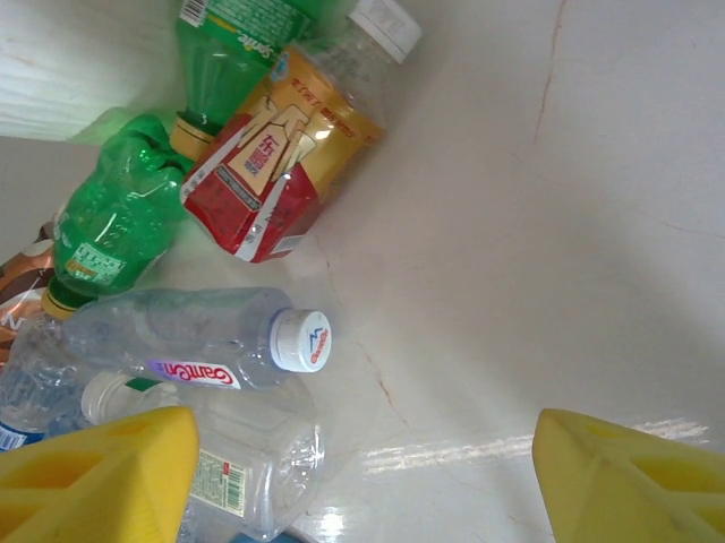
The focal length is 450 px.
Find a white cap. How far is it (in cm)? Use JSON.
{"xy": [300, 336], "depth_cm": 21.5}
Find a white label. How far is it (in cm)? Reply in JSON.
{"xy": [220, 481], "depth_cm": 21.9}
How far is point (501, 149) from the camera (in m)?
0.204
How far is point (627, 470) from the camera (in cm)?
6.7
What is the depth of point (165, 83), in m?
0.256
